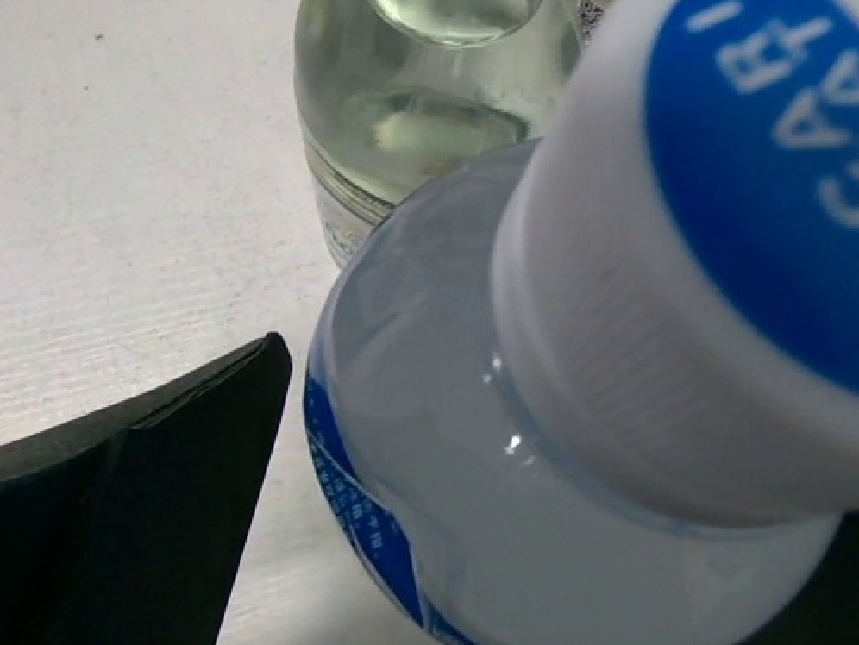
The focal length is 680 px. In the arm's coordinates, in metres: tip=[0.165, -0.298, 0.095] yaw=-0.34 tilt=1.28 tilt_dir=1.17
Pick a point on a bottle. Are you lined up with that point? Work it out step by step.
Bottle: pixel (435, 45)
Spot straight below the gripper: (436, 425)
Offset right in the picture ≈ -0.016 m
Offset up in the picture ≈ 0.048 m
Picture right, in the arm's axes = (cos(yaw), sin(yaw)) = (cos(-0.34), sin(-0.34)) = (0.943, -0.333)
Picture up, in the arm's axes = (-sin(yaw), cos(yaw)) = (0.333, 0.943)
Move = offset right * picture right + offset up * picture up = -0.016 * (0.943, -0.333) + 0.048 * (0.333, 0.943) = (0.001, 0.051) m
Target = tip + move = (0.165, -0.298) + (0.001, 0.051) = (0.166, -0.247) m
Distance to move = sqrt(0.001^2 + 0.051^2) = 0.051 m
Lined up (within 0.02 m)? 0.051 >= 0.02, so no
